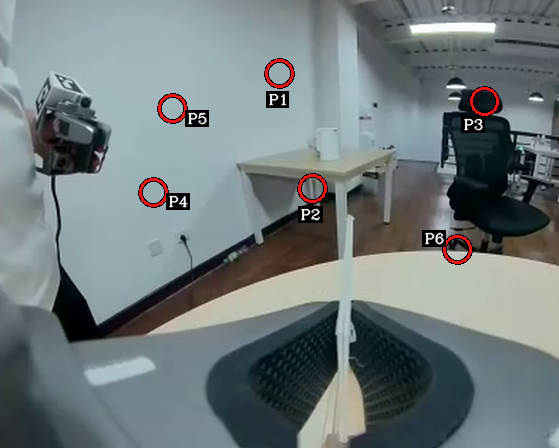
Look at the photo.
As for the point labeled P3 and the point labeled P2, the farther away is the point labeled P2.
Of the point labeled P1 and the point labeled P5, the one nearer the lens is the point labeled P5.
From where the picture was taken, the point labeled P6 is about 4 feet away.
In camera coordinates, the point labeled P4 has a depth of 4 feet.
